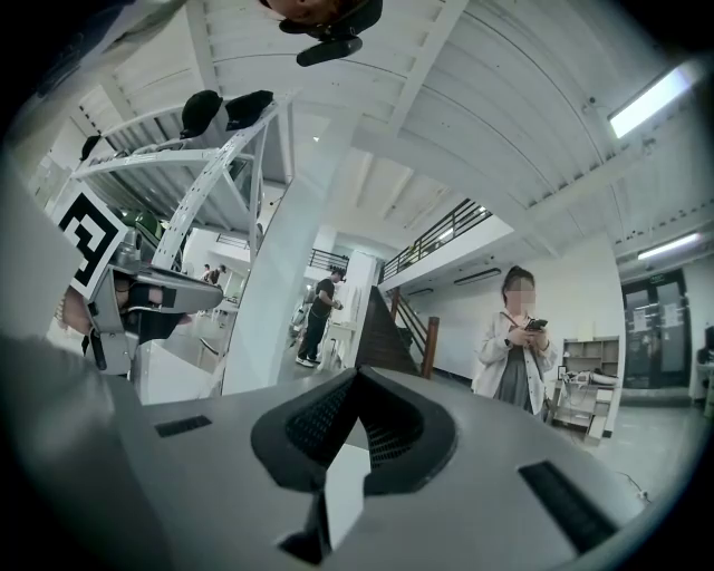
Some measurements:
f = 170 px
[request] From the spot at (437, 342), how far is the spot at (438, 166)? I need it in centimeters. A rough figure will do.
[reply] My estimate is 418 cm.
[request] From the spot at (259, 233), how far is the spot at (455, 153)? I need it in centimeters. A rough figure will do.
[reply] My estimate is 195 cm.
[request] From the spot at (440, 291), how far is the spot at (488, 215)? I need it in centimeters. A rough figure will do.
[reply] My estimate is 269 cm.
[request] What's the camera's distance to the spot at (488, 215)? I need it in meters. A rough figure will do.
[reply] It's 2.34 m away.
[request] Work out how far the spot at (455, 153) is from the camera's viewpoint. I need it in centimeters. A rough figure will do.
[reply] The spot at (455, 153) sits about 133 cm away.
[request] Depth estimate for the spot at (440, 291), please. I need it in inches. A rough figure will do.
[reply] 183 in or so.
